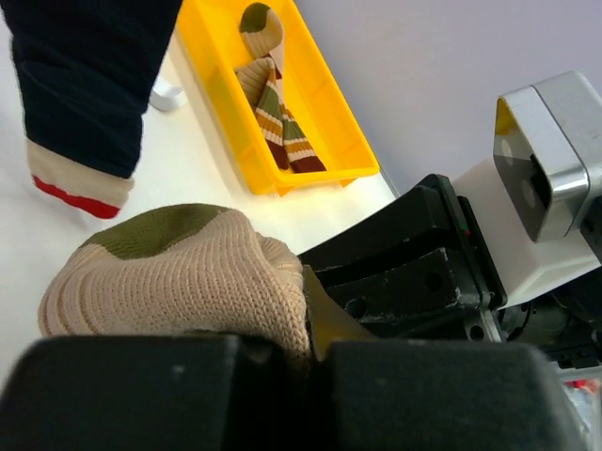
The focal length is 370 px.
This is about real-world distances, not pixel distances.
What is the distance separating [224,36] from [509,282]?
588 millimetres

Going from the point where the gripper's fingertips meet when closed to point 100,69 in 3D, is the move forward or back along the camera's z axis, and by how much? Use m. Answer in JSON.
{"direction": "forward", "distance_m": 0.071}

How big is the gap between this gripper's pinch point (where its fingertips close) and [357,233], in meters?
0.034

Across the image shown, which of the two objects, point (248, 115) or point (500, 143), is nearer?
point (500, 143)

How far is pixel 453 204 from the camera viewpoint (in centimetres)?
15.0

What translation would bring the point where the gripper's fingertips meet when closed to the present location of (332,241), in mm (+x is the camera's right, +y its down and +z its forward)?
(17, -12, 19)

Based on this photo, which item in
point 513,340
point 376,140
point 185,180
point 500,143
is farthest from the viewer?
point 376,140

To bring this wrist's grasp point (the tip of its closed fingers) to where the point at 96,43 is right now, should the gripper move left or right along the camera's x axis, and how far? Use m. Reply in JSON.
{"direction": "left", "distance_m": 0.114}

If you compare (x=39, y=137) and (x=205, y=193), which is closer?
(x=39, y=137)

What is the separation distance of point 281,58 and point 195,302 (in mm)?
558

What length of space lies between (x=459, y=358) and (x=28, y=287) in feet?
1.088

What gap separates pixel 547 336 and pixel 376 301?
136mm

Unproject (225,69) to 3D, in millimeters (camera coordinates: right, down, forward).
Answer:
(-95, -194, 453)

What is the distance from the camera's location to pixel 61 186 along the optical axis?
272mm

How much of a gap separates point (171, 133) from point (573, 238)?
0.409m

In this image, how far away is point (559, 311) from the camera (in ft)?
0.667

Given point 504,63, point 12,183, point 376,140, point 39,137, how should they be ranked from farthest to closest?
point 376,140 → point 504,63 → point 12,183 → point 39,137

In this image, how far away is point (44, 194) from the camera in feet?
1.025

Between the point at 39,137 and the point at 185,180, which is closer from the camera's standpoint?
the point at 39,137

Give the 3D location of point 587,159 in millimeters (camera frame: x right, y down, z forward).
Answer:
(78, -19, 100)

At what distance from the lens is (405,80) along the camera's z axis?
30.03 inches

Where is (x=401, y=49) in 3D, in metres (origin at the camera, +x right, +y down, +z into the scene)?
(0.203, -0.365, 0.750)

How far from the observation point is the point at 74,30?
0.662 ft

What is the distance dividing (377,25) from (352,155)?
0.338 m

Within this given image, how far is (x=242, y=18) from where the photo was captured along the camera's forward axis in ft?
2.009

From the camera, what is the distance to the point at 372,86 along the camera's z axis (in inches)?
31.69

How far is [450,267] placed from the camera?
0.432 ft
